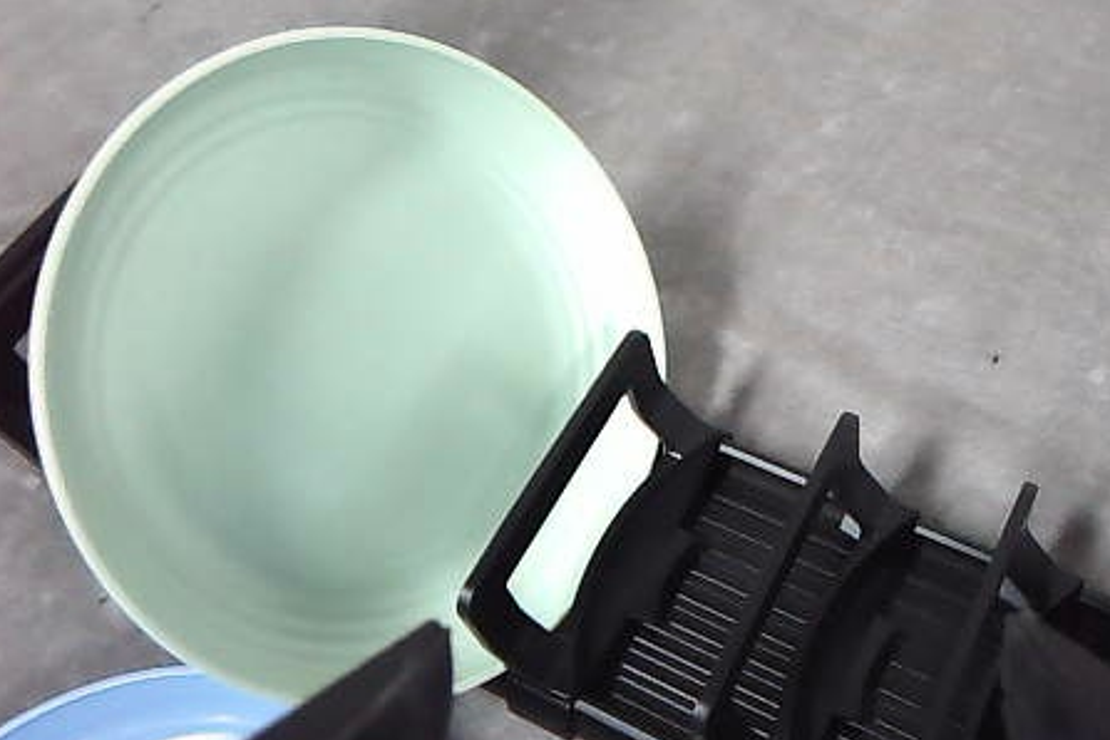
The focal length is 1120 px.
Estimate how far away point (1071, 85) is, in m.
0.52
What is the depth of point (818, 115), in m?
0.52
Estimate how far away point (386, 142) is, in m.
0.35
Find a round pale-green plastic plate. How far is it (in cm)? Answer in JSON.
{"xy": [346, 276], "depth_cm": 35.1}
